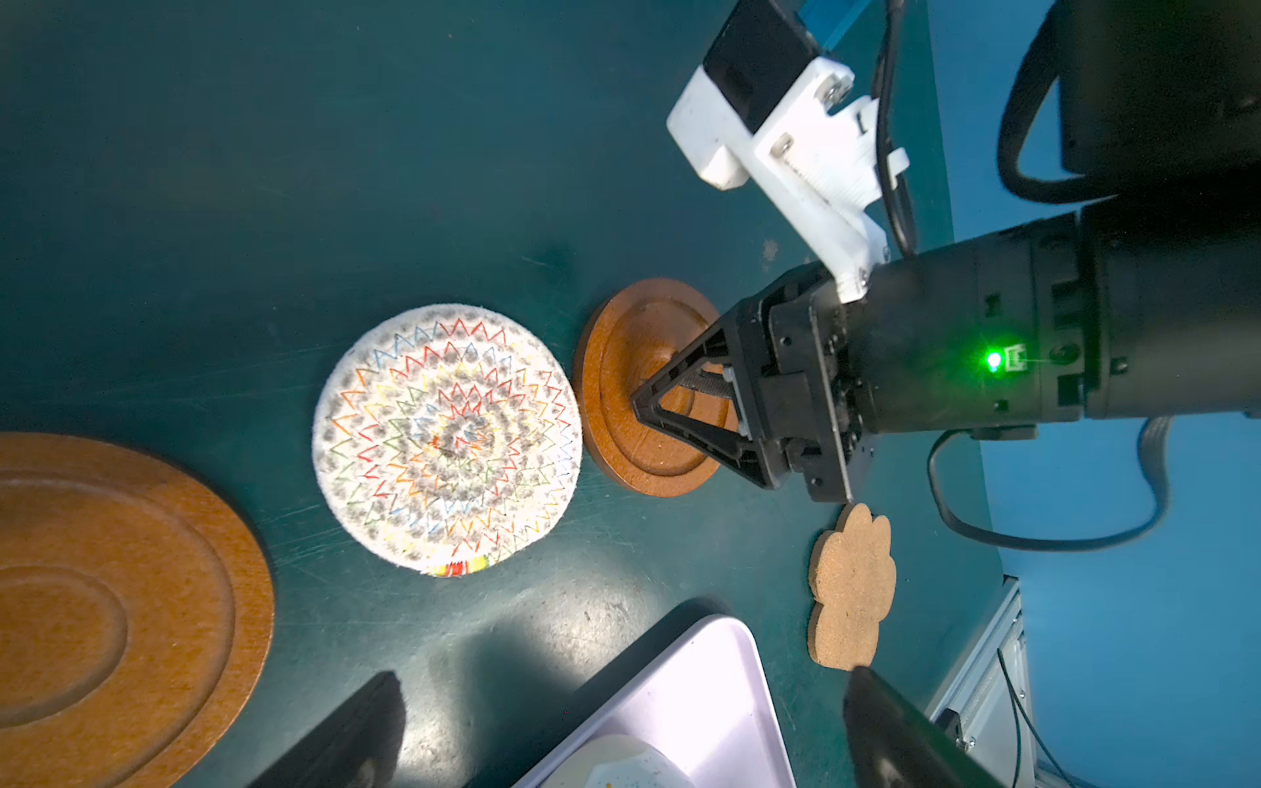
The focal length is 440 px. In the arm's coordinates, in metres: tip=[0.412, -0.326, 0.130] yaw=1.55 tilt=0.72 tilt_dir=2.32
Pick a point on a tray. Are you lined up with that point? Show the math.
Tray: at (688, 693)
Where the gripper would land if it went straight down: (478, 569)
Gap right in the picture ≈ 0.122 m
Gap up in the picture ≈ -0.086 m
Picture right, in the arm's axes = (cos(yaw), sin(yaw)) = (cos(1.55), sin(1.55)) = (0.021, 1.000)
Picture up, in the arm's axes = (-sin(yaw), cos(yaw)) = (-1.000, 0.021)
Move = gap right × picture right + gap up × picture up = 0.122 × (0.021, 1.000) + (-0.086) × (-1.000, 0.021) = (0.089, 0.120) m
Target = tip + move = (0.412, -0.326) + (0.089, 0.120) = (0.501, -0.206) m
Distance to move = √(0.089² + 0.120²) = 0.149 m
Lined up (within 0.02 m)? 0.149 ≥ 0.02, so no
